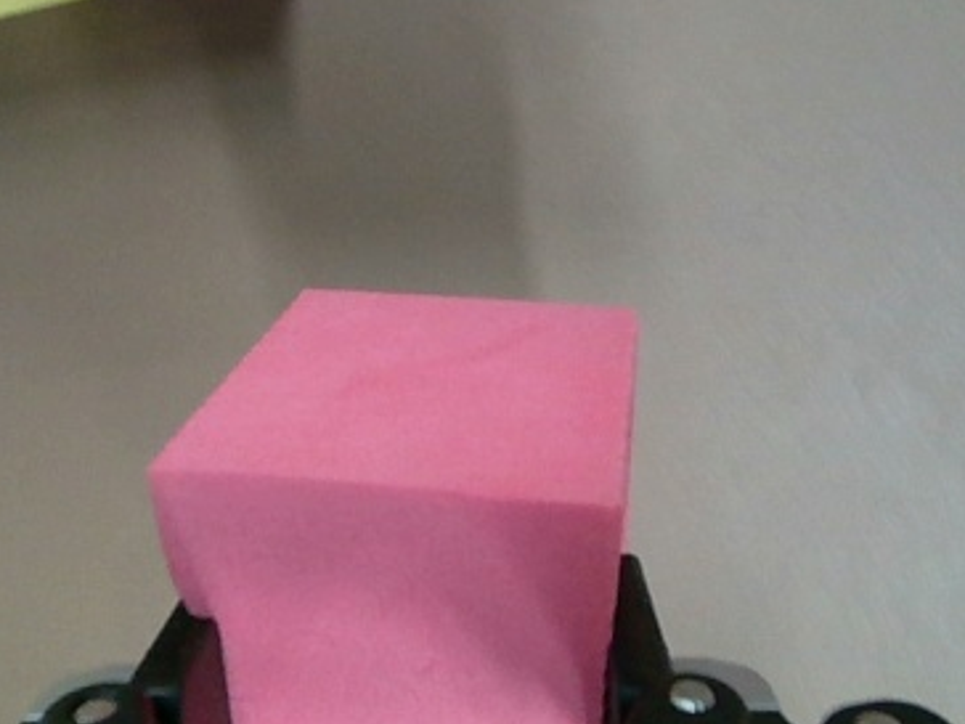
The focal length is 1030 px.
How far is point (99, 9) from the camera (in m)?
0.285
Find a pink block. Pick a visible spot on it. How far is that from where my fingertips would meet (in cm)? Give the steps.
Where the fingertips would meet: at (421, 603), depth ≈ 16.4 cm
Pink block: at (391, 502), depth ≈ 12.5 cm
Forward = object depth − fingertip depth = 12.5 − 16.4 = -3.9 cm
Right of the fingertips ≈ -0.1 cm
Down from the fingertips ≈ -2.6 cm
Straight-line distance = √(forward² + right² + down²) = √((-3.9)² + (-0.1)² + (-2.6)²) = 4.7 cm
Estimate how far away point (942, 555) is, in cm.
26.7
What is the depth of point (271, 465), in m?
0.128
